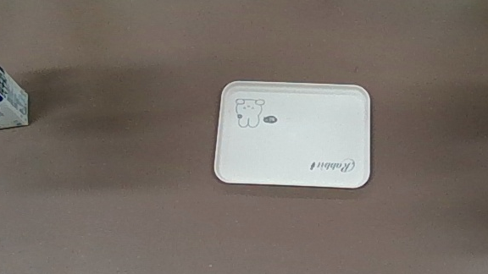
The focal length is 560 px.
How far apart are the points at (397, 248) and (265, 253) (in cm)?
24.8
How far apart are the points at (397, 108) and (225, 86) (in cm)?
35.9
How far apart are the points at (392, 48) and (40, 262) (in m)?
0.824
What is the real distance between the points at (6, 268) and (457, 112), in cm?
93.1
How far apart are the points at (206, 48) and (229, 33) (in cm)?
6.2
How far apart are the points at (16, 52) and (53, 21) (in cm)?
10.5
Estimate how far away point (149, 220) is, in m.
1.081
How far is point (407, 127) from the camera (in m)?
1.131
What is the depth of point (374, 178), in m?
1.092
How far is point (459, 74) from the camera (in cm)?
117.3
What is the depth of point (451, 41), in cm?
119.6
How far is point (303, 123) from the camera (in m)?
1.138
